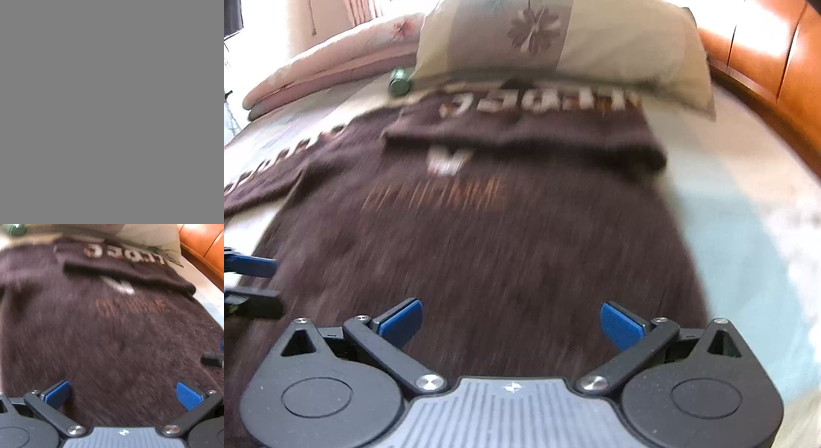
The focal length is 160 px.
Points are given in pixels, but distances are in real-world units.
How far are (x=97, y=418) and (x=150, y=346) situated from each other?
127mm

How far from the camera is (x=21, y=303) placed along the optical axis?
0.187m

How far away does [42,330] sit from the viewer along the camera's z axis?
179 millimetres

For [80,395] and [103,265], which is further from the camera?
[103,265]

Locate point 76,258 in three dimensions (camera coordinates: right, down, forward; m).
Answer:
(-0.071, -0.151, 0.285)

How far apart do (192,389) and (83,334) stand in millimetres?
139

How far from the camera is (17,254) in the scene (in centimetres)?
26.4

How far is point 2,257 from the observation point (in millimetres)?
245

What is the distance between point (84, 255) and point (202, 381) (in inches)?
12.68

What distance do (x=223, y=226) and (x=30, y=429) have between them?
1.113m

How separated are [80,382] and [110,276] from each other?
222mm

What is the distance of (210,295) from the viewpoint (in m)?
0.566

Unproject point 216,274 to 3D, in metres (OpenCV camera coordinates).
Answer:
(0.565, -0.345, 0.707)

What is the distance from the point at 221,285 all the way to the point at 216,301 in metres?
0.254

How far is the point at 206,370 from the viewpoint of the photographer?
0.235m

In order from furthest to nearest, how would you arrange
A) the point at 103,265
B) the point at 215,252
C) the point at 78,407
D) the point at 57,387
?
the point at 215,252 > the point at 103,265 > the point at 78,407 > the point at 57,387

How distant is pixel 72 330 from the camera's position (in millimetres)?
197

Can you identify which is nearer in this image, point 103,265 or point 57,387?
point 57,387

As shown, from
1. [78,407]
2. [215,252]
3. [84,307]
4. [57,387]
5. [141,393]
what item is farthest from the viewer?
[215,252]

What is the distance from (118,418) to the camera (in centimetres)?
14.5

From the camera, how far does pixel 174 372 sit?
0.210 meters

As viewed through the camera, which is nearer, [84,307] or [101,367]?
[101,367]

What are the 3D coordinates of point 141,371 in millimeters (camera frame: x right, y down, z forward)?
(36, 44, 193)
